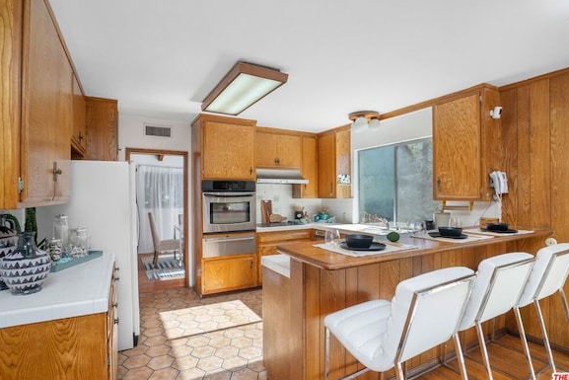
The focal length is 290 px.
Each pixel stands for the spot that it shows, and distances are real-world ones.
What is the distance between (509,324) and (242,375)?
2.59 m

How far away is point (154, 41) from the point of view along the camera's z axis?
1952 millimetres

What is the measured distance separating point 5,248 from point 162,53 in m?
1.54

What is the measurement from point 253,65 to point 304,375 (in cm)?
215

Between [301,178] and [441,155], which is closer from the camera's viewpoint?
[441,155]

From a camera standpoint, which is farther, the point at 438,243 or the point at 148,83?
the point at 148,83

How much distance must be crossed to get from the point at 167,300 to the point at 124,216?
5.72 feet

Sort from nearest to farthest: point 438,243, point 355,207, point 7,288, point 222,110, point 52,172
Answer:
point 7,288
point 52,172
point 438,243
point 222,110
point 355,207

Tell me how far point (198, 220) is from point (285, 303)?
2359mm

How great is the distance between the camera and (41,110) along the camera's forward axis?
1391mm

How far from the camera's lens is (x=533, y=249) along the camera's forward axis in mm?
2672

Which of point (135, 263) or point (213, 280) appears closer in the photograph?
point (135, 263)

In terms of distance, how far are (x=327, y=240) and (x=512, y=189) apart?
7.10 ft

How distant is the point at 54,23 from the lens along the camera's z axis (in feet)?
5.41

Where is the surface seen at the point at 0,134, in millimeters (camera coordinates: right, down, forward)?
(-1069, -207, 1074)

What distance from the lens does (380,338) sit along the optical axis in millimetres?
1376

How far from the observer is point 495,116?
2749mm

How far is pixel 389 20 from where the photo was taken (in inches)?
68.1

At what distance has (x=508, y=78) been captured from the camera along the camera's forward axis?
264cm

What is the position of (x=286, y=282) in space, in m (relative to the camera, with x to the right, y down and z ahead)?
(0.01, 0.59, 1.82)

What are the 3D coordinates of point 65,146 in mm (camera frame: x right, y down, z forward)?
(-1470, -290, 1921)

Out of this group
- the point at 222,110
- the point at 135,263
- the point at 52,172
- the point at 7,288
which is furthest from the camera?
the point at 222,110

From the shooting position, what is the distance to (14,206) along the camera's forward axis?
1104mm
